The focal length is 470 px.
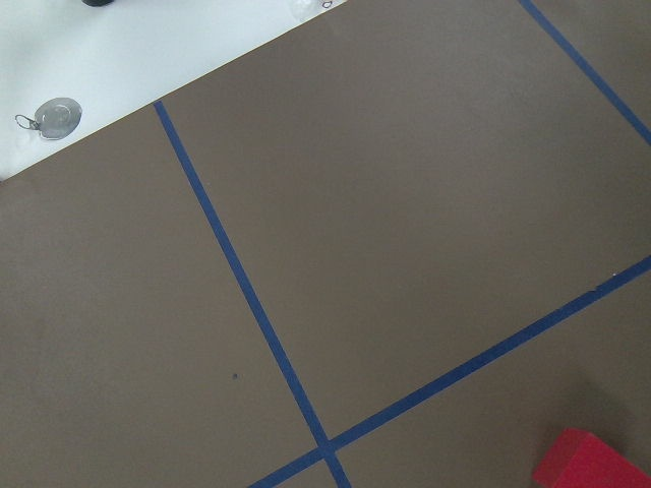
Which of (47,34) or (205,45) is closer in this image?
(205,45)

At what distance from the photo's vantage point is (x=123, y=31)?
627mm

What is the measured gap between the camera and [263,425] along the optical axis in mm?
410

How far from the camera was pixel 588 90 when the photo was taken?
0.470 m

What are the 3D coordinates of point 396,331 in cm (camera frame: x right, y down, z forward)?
(6.3, 7.7, 42.1)

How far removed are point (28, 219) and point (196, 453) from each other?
303 millimetres

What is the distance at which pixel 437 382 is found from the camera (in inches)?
15.94

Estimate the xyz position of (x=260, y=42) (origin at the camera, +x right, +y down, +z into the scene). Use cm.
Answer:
(-8.2, -25.9, 60.0)

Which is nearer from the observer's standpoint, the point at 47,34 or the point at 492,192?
the point at 492,192

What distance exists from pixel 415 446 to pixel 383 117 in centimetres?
31.4

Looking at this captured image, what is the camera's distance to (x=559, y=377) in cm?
39.5

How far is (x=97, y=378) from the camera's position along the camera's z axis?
17.25 inches

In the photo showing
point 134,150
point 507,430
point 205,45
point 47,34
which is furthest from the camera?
point 47,34

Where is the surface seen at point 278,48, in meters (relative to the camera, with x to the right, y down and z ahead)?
(-0.053, -0.221, 0.526)

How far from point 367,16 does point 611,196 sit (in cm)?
31.6

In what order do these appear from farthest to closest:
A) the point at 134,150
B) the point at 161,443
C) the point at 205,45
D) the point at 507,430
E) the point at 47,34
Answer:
1. the point at 47,34
2. the point at 205,45
3. the point at 134,150
4. the point at 161,443
5. the point at 507,430

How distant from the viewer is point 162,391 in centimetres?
42.8

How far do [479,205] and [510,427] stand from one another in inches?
7.74

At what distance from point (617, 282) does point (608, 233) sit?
0.148 feet

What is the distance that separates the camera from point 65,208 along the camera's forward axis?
49.5 centimetres

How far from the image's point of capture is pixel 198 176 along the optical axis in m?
0.489

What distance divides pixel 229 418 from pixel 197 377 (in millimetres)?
47
